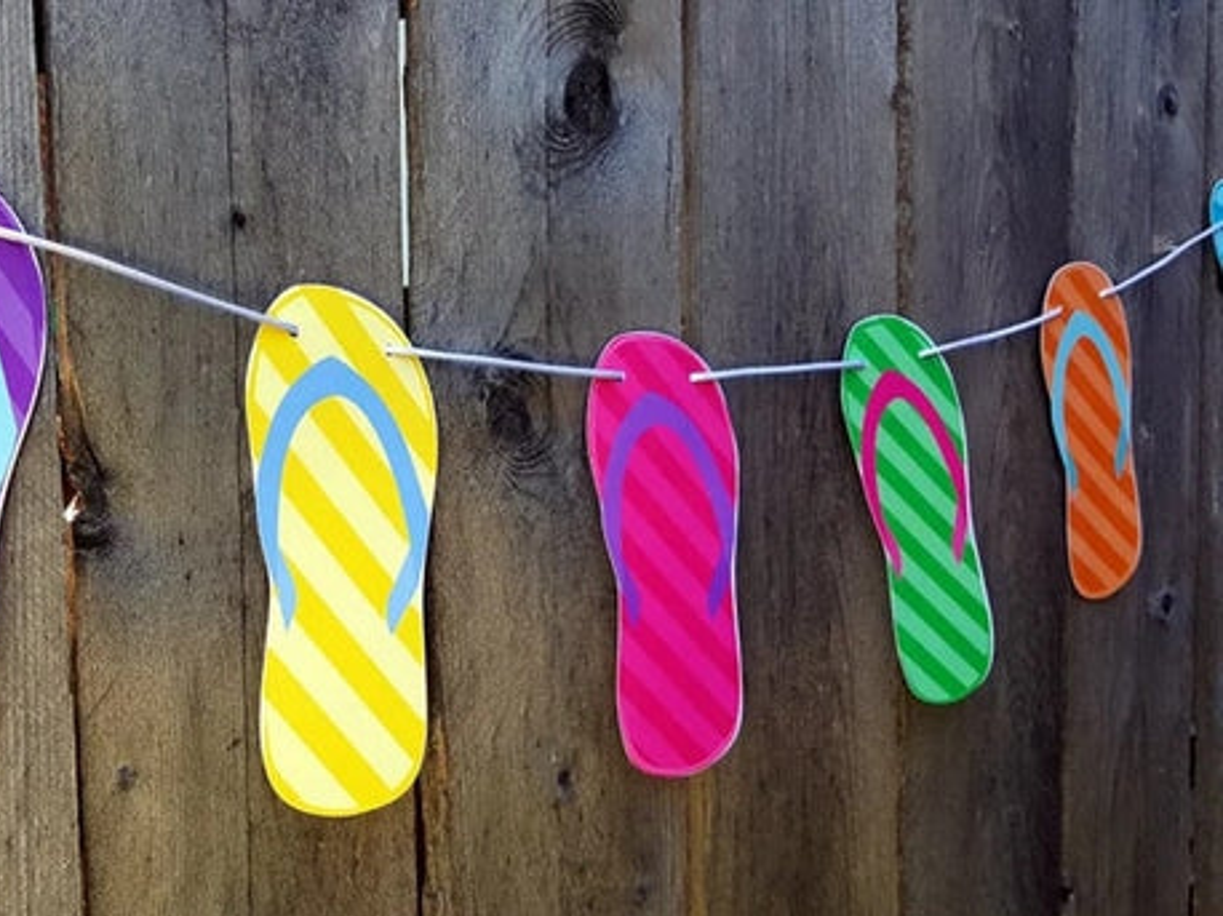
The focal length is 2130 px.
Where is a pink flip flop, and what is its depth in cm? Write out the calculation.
Pixel: (668, 551)
Edges: (647, 332), (684, 775)
Apparent size = √((684 - 647)² + (775 - 332)²) = 445 px
Physical size ≈ 19.6 cm
Depth = focal length · physical size / apparent size = 2130 · 19.6 / 445 = 93.8 cm
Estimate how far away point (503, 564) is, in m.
0.91
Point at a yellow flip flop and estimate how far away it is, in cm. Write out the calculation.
Pixel: (340, 548)
Edges: (329, 287), (345, 815)
Apparent size = √((345 - 329)² + (815 - 287)²) = 528 px
Physical size ≈ 21.3 cm
Depth = focal length · physical size / apparent size = 2130 · 21.3 / 528 = 85.9 cm
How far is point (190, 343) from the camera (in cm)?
83.9
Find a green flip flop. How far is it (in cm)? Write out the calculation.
Pixel: (919, 506)
Edges: (882, 316), (957, 701)
Apparent size = √((957 - 882)² + (701 - 316)²) = 392 px
Physical size ≈ 18.9 cm
Depth = focal length · physical size / apparent size = 2130 · 18.9 / 392 = 102.7 cm
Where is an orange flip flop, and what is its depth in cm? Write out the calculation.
Pixel: (1093, 425)
Edges: (1077, 263), (1106, 596)
Apparent size = √((1106 - 1077)² + (596 - 263)²) = 334 px
Physical size ≈ 17.6 cm
Depth = focal length · physical size / apparent size = 2130 · 17.6 / 334 = 112.2 cm
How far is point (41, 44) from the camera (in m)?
0.81
